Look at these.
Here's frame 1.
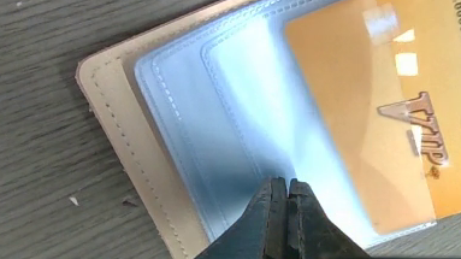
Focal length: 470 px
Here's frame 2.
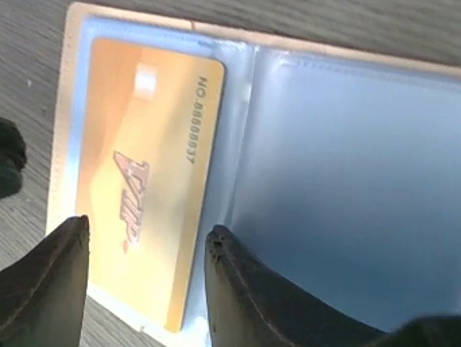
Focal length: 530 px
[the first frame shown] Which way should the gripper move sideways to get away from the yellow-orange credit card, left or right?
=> left
